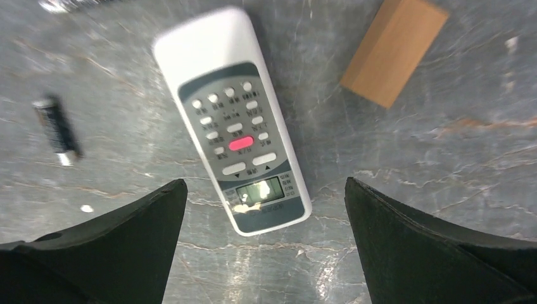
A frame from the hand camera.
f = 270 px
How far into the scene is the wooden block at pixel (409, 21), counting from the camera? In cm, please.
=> 12.9 cm.
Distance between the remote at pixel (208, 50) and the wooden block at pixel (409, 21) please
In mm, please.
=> 99 mm.
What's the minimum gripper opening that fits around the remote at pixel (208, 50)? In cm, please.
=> 5.3 cm.
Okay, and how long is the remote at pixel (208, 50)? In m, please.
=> 0.131 m.
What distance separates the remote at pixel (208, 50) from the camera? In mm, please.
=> 140 mm.
